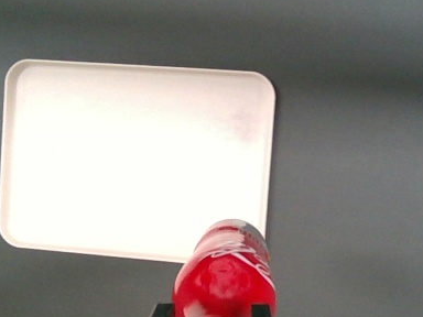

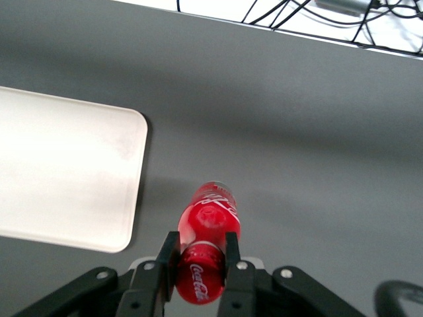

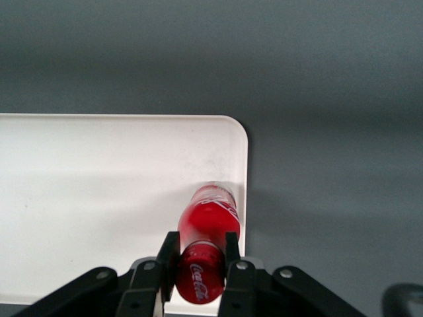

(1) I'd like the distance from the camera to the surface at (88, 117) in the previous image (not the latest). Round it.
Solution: Around 18 inches
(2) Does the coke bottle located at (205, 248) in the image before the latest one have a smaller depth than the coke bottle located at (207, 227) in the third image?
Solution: Yep
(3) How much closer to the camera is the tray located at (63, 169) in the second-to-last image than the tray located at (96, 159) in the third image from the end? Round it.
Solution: 6 inches
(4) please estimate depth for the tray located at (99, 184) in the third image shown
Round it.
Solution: Around 14 inches
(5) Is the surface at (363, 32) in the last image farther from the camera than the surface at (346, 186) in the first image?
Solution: Nope
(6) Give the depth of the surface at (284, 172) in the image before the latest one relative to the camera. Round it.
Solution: Around 19 inches
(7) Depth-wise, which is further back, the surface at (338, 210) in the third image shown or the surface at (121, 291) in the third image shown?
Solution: The surface at (338, 210) in the third image shown
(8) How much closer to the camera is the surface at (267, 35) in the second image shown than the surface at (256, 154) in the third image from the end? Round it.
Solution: 5 inches
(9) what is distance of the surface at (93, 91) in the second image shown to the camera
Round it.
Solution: Around 18 inches
